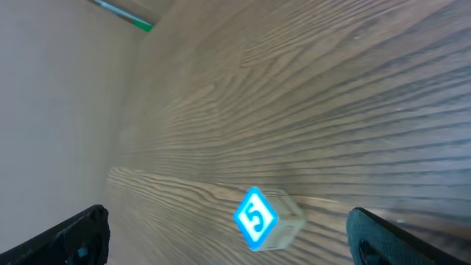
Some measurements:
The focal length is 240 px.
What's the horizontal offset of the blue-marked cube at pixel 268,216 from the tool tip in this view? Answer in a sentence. I need to move sideways to line up with the blue-marked cube at pixel 268,216, and the move is 2.1 cm right.
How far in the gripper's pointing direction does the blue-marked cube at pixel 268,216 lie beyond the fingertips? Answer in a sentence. In the gripper's forward direction, the gap from the tips to the blue-marked cube at pixel 268,216 measures 3.9 cm.
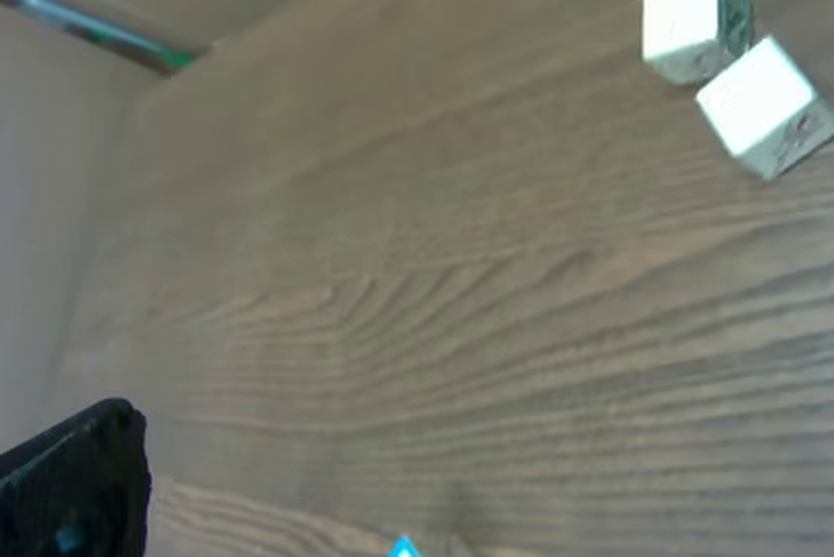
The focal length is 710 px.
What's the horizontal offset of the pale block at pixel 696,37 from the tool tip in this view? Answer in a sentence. I need to move sideways to line up with the pale block at pixel 696,37, and the move is 6.4 cm right.
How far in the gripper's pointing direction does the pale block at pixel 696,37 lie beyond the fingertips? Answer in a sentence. In the gripper's forward direction, the gap from the tips to the pale block at pixel 696,37 measures 18.0 cm.
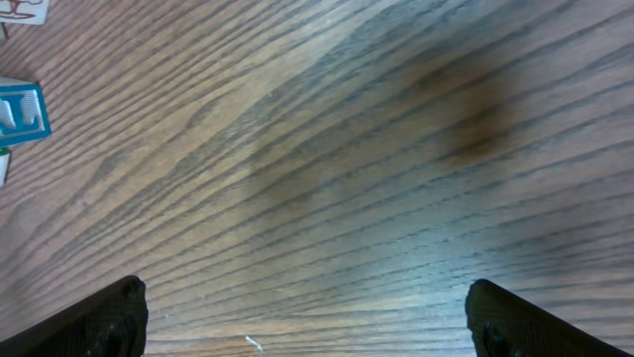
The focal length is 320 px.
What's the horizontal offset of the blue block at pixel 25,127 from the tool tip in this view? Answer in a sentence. I need to move sideways to line up with the blue block at pixel 25,127, and the move is 15.5 cm left.
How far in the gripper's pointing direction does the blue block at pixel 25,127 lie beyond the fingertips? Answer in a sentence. In the gripper's forward direction, the gap from the tips to the blue block at pixel 25,127 measures 9.2 cm.
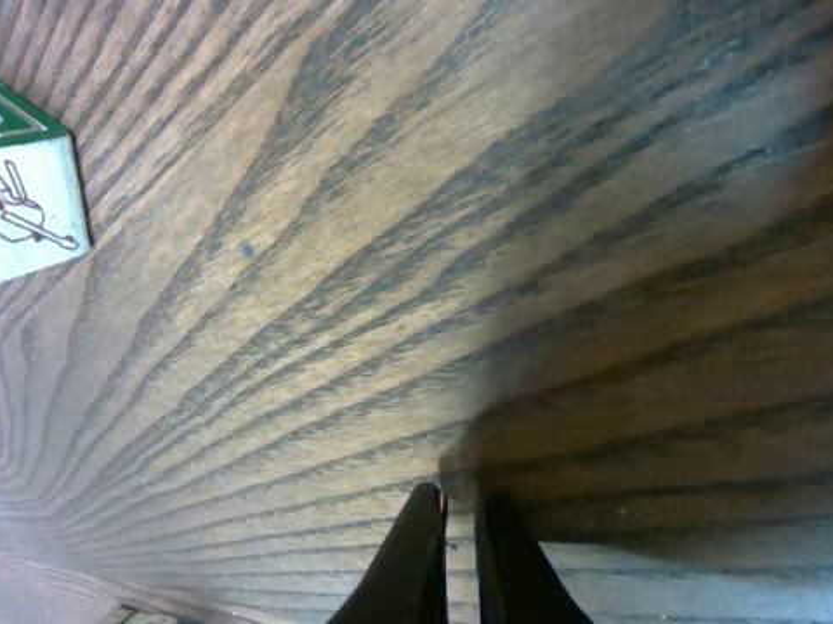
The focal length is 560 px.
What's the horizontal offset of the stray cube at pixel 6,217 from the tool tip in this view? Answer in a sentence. I need to move sideways to line up with the stray cube at pixel 6,217, and the move is 9.6 cm left.
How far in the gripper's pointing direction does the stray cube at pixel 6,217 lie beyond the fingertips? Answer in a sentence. In the gripper's forward direction, the gap from the tips to the stray cube at pixel 6,217 measures 3.8 cm.
